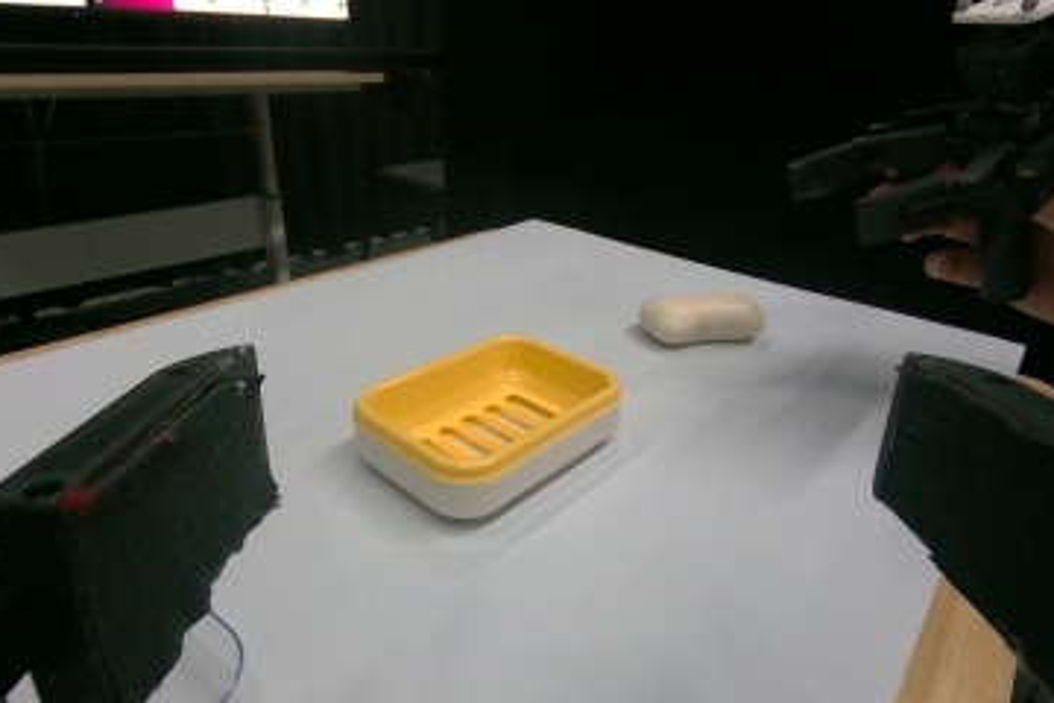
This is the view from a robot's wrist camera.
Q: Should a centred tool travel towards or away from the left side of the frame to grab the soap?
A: away from
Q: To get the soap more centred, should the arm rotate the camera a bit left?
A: no
